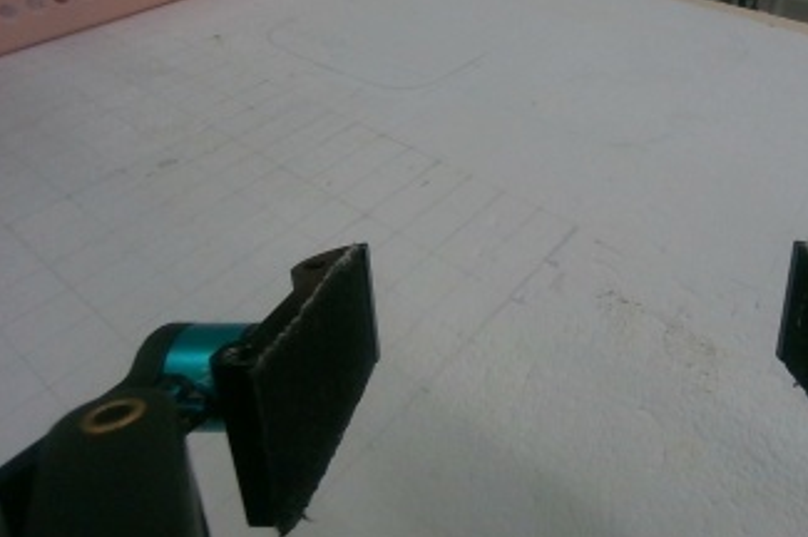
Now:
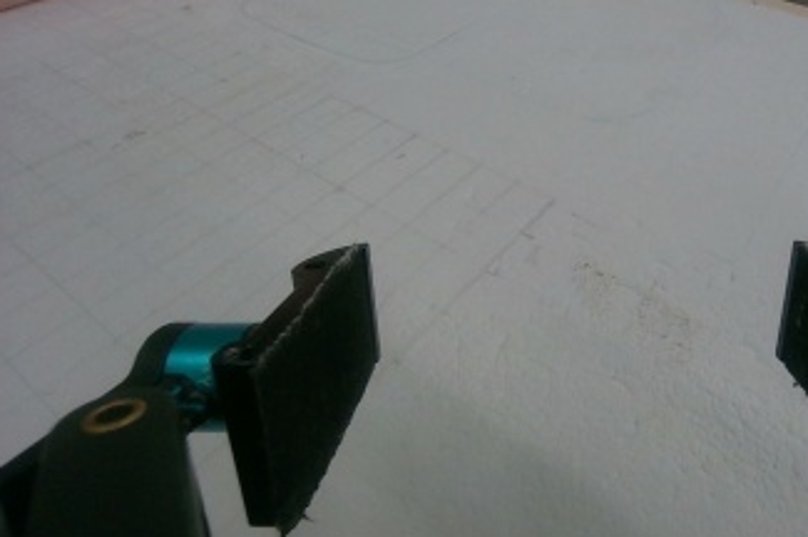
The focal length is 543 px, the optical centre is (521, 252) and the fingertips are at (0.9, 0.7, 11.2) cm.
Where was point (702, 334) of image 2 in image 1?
[728, 362]
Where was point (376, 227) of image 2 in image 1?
[402, 255]
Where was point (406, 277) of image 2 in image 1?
[433, 305]
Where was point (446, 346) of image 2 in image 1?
[473, 375]
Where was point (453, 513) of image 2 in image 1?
out of view
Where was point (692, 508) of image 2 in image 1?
out of view
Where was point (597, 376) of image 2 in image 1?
[624, 406]
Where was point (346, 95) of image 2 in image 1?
[371, 122]
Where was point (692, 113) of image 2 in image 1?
[712, 137]
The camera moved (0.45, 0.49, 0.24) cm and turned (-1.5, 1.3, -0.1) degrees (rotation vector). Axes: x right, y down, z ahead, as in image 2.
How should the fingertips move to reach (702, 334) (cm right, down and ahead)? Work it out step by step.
Same point in image 1: (728, 362)
Lens distortion: small
Without the rotation = (728, 362) rotated by (1.5, -1.3, 0.1) degrees = (713, 347)
Disparity in y = 347 - 334 = 13 px
Pixels from centre = 347 - 252 = 95 px
Depth = (focal length * move down - pixels from centre * move ahead) / disparity = (543 * 0.49 - 95 * 0.24) / 13 = (266.07 - 22.8) / 13 = 243.27 / 13 = 18.7 cm
Right of the camera = (x - centre x) * depth / focal length = (702 - 521) * 18.7 / 543 = 6.2 cm
Down from the camera = (y - centre y) * depth / focal length = (334 - 252) * 18.7 / 543 = 2.8 cm
Offset = (right, down, depth) - fingertips = (6.2, 2.8, 18.7) - (0.9, 0.7, 11.2) = (5.3, 2.1, 7.5) cm
Between the fingers? no
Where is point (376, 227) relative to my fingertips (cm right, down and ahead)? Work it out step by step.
Same point in image 1: (402, 255)
Lens distortion: small, but the parallax is too slight for a reliable depth
Depth ≈ 21.4 cm
Right of the camera = (x - centre x) * depth / focal length = (376 - 521) * 21.4 / 543 = -5.7 cm
Down from the camera = (y - centre y) * depth / focal length = (227 - 252) * 21.4 / 543 = -1.0 cm
Offset = (right, down, depth) - fingertips = (-5.7, -1.0, 21.4) - (0.9, 0.7, 11.2) = (-6.6, -1.7, 10.2) cm
Between the fingers? no
